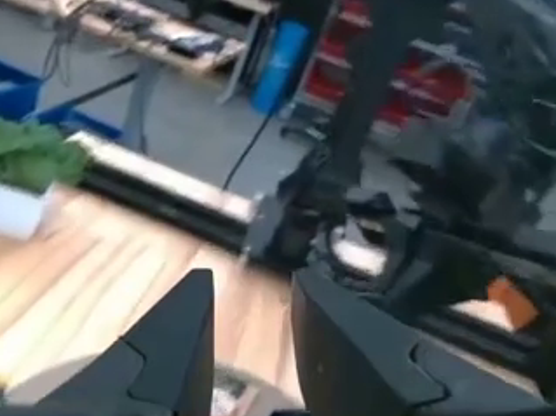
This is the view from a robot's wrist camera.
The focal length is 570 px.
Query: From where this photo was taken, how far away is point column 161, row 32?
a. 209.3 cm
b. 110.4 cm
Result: a
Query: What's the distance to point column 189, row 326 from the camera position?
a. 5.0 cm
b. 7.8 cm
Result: b
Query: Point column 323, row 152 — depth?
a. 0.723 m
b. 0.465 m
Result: a
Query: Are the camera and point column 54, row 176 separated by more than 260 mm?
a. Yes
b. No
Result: a
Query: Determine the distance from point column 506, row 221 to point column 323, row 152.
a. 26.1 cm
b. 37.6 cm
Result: b
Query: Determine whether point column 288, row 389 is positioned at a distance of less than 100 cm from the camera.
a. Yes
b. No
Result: a
